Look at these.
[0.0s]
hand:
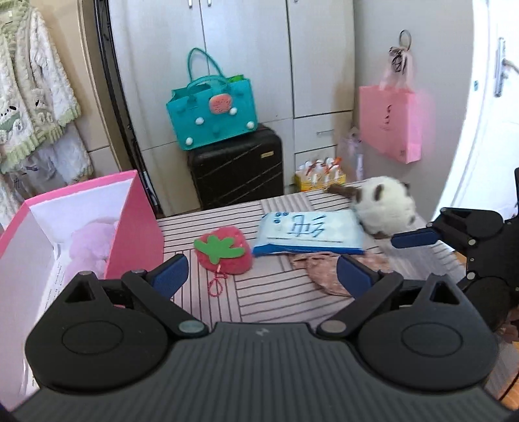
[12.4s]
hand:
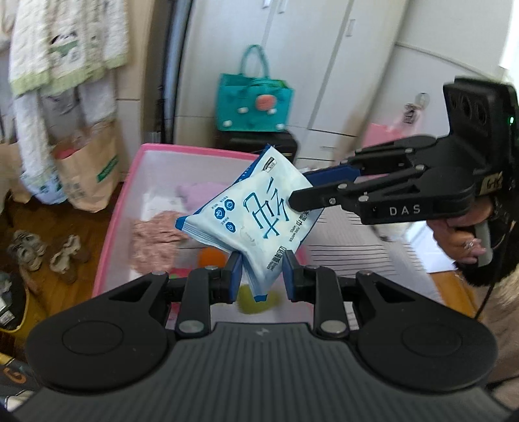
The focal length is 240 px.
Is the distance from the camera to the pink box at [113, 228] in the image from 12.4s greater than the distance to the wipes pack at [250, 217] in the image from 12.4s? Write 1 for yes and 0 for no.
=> 1
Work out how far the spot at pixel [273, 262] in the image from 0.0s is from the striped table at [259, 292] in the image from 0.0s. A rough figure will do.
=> The striped table at [259, 292] in the image from 0.0s lies at a distance from the spot at pixel [273, 262] in the image from 0.0s of about 41 mm.
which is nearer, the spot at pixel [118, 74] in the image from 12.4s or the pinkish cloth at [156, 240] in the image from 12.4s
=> When the spot at pixel [118, 74] in the image from 12.4s and the pinkish cloth at [156, 240] in the image from 12.4s are compared by distance to the camera, the closer is the pinkish cloth at [156, 240] in the image from 12.4s.
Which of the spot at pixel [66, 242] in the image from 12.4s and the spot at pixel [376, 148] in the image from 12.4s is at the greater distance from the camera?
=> Between the spot at pixel [376, 148] in the image from 12.4s and the spot at pixel [66, 242] in the image from 12.4s, the one that lies farther from the camera is the spot at pixel [66, 242] in the image from 12.4s.
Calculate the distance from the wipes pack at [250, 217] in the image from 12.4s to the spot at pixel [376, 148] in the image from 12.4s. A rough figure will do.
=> The distance of the wipes pack at [250, 217] in the image from 12.4s from the spot at pixel [376, 148] in the image from 12.4s is about 139 mm.
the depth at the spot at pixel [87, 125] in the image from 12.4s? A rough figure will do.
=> The spot at pixel [87, 125] in the image from 12.4s sits 836 mm from the camera.
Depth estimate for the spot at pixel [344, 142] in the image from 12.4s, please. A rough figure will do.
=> The camera's distance to the spot at pixel [344, 142] in the image from 12.4s comes out to 1314 mm.
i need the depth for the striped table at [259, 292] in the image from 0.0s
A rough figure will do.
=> Relative to the camera, the striped table at [259, 292] in the image from 0.0s sits at a depth of 233 mm.
